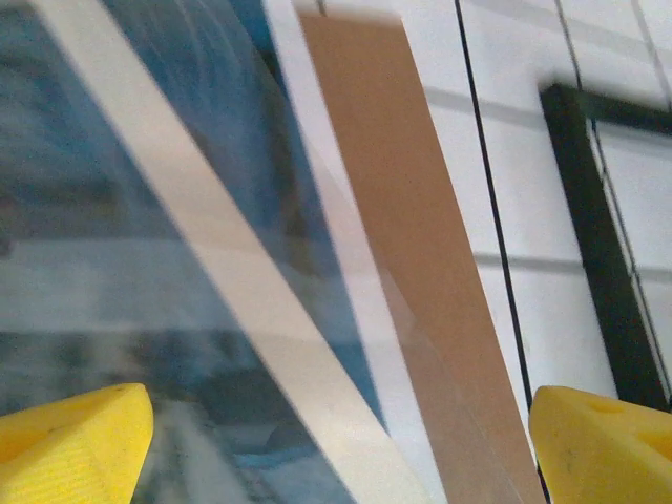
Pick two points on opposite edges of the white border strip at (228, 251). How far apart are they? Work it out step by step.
Real size ≈ 2.5 cm
Endpoints: (203, 268), (254, 235)
Size in pixels = √((254 - 203)² + (268 - 235)²) = 61 px
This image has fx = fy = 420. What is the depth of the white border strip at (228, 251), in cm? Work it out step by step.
Depth = focal length · real size / size in pixels = 420 · 2.5 / 61 = 17.2 cm
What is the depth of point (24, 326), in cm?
13.9
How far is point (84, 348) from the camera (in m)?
0.142
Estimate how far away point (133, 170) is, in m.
0.168
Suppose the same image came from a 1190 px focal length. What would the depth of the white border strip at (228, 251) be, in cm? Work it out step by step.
Depth = focal length · real size / size in pixels = 1190 · 2.5 / 61 = 48.8 cm
